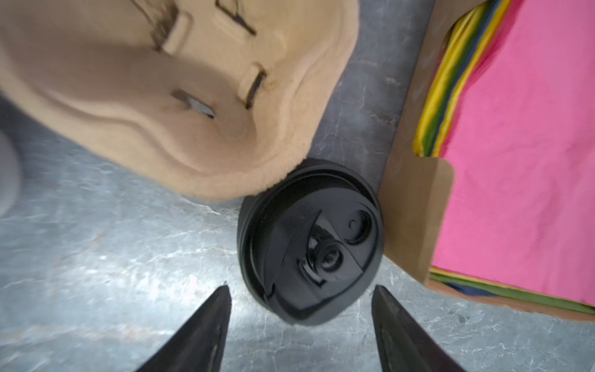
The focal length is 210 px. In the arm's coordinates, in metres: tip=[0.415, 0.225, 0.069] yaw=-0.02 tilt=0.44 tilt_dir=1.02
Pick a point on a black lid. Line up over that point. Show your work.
Black lid: pixel (310, 239)
Going straight down, the gripper lands at: (294, 286)
Gap right in the picture ≈ 0.008 m
Gap up in the picture ≈ 0.022 m
Picture right, in the arm's axes = (cos(yaw), sin(yaw)) = (cos(-0.02), sin(-0.02)) = (1.000, -0.020)
Picture up, in the arm's axes = (-sin(yaw), cos(yaw)) = (0.020, 1.000)
Move = gap right × picture right + gap up × picture up = 0.008 × (1.000, -0.020) + 0.022 × (0.020, 1.000) = (0.008, 0.022) m
Goal = tip + move = (0.415, 0.225) + (0.008, 0.022) = (0.423, 0.247) m
Distance to move = √(0.008² + 0.022²) = 0.023 m
Lined up to begin with (within 0.02 m)? 0.023 ≥ 0.02, so no
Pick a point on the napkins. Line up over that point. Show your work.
Napkins: pixel (531, 129)
Going straight down, the gripper lands at: (294, 286)
Gap right in the picture ≈ 0.142 m
Gap up in the picture ≈ 0.076 m
Picture right, in the arm's axes = (cos(yaw), sin(yaw)) = (cos(-0.02), sin(-0.02)) = (1.000, -0.020)
Picture up, in the arm's axes = (-sin(yaw), cos(yaw)) = (0.020, 1.000)
Move = gap right × picture right + gap up × picture up = 0.142 × (1.000, -0.020) + 0.076 × (0.020, 1.000) = (0.144, 0.073) m
Goal = tip + move = (0.415, 0.225) + (0.144, 0.073) = (0.559, 0.298) m
Distance to move = √(0.144² + 0.073²) = 0.161 m
Lined up to begin with (within 0.02 m)? 0.161 ≥ 0.02, so no
